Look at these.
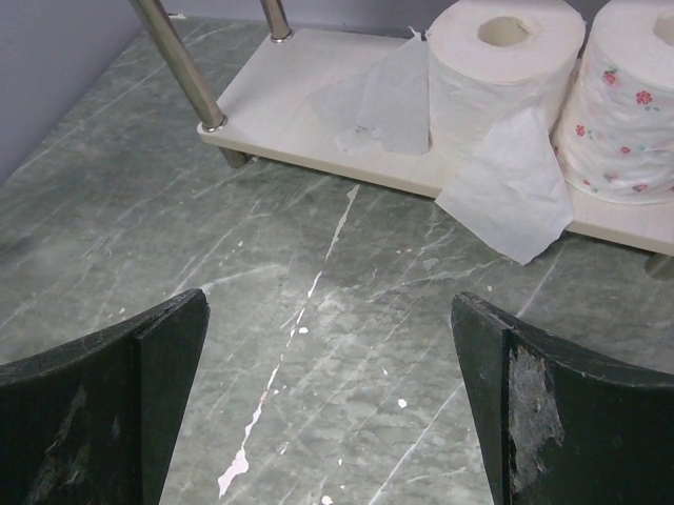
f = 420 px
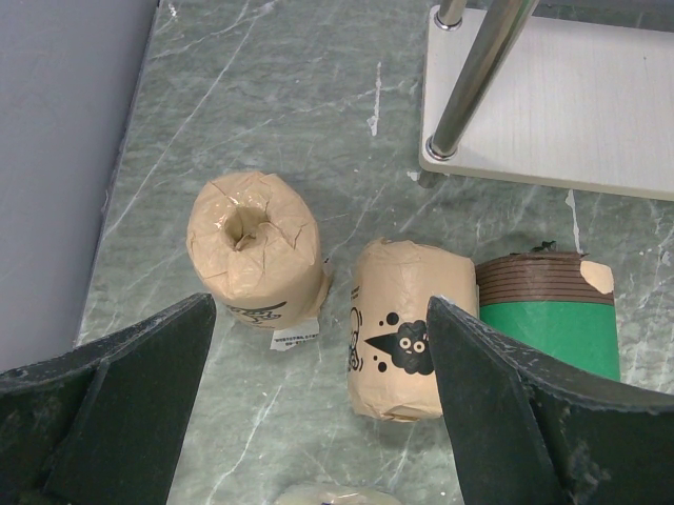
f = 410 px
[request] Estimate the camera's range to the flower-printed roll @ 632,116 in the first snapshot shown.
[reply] 26.3 centimeters
